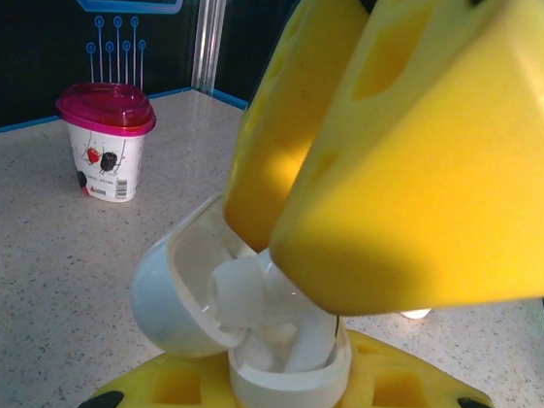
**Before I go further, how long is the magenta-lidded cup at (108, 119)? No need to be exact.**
13 cm

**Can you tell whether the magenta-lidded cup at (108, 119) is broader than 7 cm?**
yes

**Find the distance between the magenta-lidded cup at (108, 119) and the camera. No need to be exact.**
37 cm

